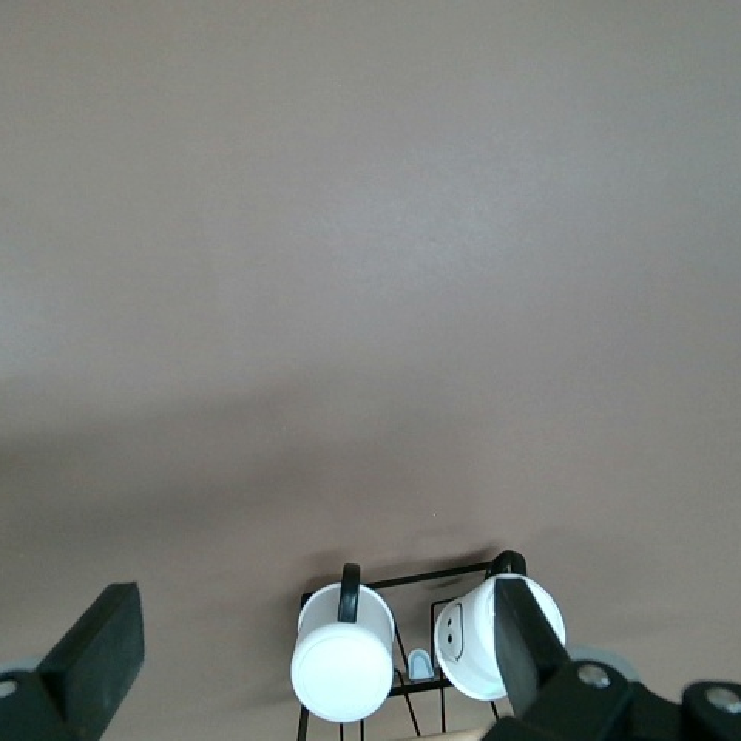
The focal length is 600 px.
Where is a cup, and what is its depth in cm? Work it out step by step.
Location: (343, 655)
Opposite edges: (296, 641), (390, 645)
Apparent span = √((390 - 296)² + (645 - 641)²) = 94 px
True span ≈ 8.2 cm
Depth = focal length · true span / apparent span = 600 · 8.2 / 94 = 52.3 cm
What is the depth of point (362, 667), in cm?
50.4
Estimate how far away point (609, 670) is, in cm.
10.4
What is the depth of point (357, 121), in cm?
58.1
